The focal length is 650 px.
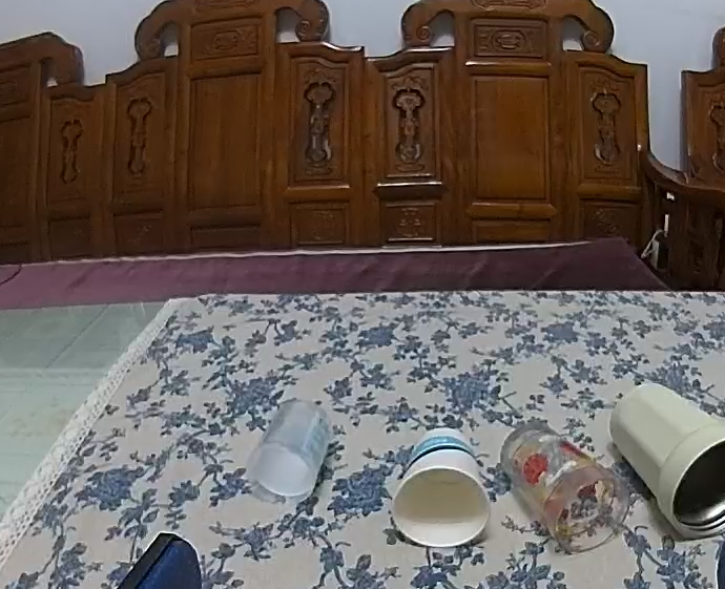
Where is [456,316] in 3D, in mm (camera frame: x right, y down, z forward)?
(126, 29, 859)

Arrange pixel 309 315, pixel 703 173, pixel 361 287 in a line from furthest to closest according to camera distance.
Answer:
1. pixel 703 173
2. pixel 361 287
3. pixel 309 315

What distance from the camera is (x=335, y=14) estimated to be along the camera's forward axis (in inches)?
60.73

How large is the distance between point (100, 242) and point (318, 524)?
1.393m

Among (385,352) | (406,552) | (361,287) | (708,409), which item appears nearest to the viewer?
(406,552)

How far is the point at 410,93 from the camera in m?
1.540

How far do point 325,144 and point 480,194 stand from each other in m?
0.403

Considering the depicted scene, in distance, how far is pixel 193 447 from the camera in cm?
59.7

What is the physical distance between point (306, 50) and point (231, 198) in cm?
41.6

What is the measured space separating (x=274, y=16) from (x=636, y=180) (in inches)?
39.51

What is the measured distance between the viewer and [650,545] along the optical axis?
428 mm

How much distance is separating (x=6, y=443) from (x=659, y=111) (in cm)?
160.0

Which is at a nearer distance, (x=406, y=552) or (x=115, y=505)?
(x=406, y=552)

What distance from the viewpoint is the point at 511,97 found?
1.512m

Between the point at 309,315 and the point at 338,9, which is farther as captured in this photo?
the point at 338,9

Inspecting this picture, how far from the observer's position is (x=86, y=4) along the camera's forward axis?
1.586 m

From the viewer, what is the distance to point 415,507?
1.480 ft

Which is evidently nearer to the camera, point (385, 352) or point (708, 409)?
point (708, 409)

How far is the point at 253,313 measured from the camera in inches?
35.66

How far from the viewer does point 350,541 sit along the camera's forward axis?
469 millimetres

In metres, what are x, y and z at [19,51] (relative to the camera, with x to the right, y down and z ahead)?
(-1.028, -0.722, 1.619)

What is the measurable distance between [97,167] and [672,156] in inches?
60.71

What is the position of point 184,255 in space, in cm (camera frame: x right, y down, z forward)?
(-45.2, -10.2, 159.5)
